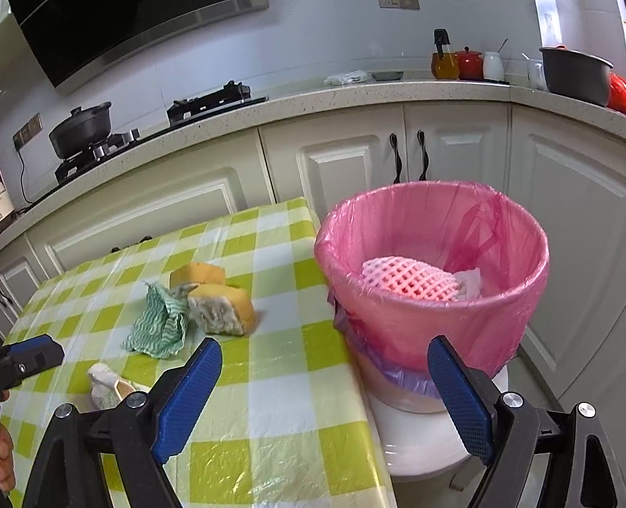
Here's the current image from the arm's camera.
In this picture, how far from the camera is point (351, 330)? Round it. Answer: About 0.26 m from the camera.
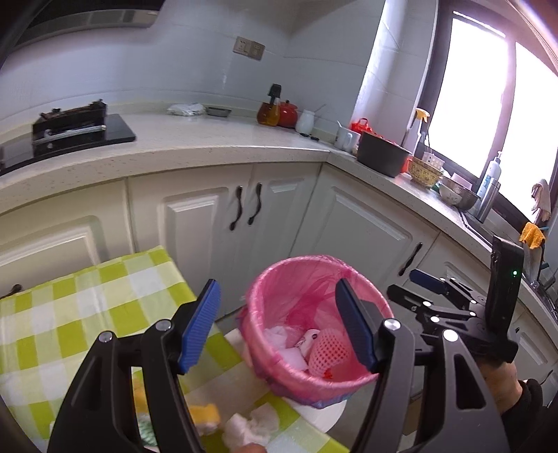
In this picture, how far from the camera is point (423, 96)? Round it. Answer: About 0.83 m from the camera.
